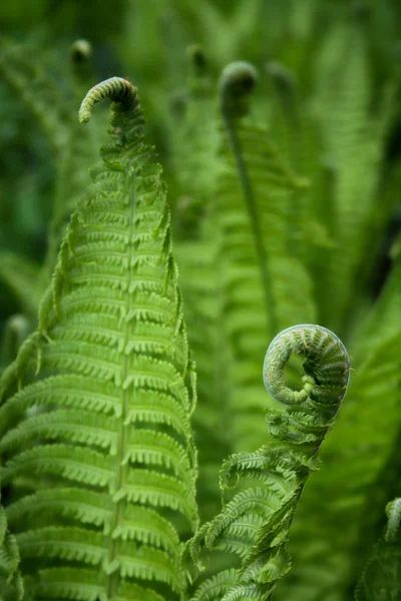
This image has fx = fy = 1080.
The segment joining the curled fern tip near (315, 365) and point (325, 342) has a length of 13 mm.
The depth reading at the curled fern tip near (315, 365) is 530 mm.
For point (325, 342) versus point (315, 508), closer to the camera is point (325, 342).
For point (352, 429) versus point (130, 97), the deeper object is point (352, 429).
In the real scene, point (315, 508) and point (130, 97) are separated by 343 mm, point to point.
